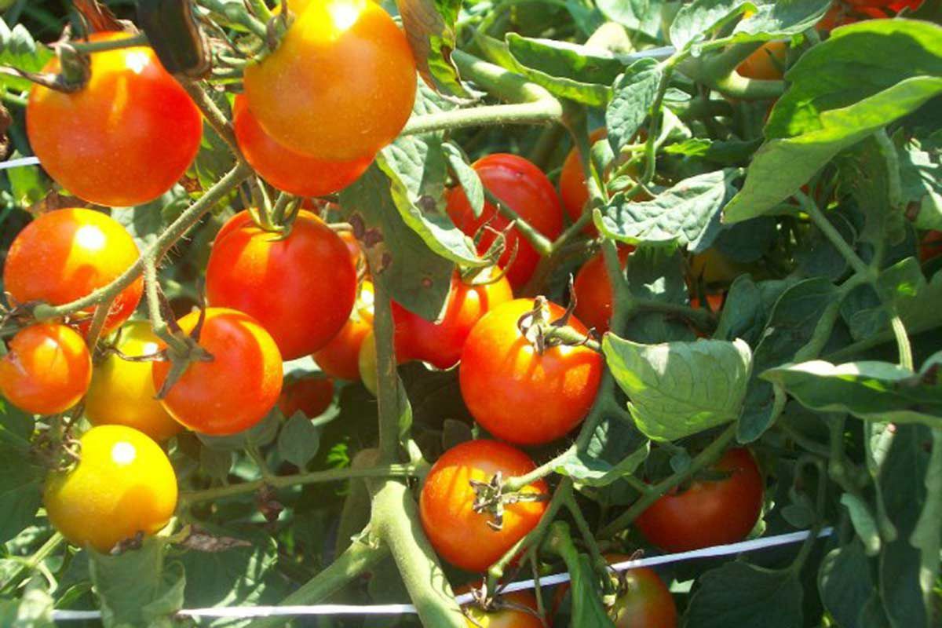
depth of the ripening tomato at pixel (x=115, y=127)
Report lengths in cm.
56.0 cm.
distance from camera to the green leaf at pixel (x=681, y=382) in cm?
59.2 cm.
What's the camera's distance to the spot at pixel (x=36, y=318) in cm?
61.1 cm.
Let me know the depth of the spot at pixel (x=198, y=416). Report lengths in cm.
61.5 cm.
Let me know the depth of the spot at pixel (x=644, y=371). Report lengths in cm.
59.0 cm.
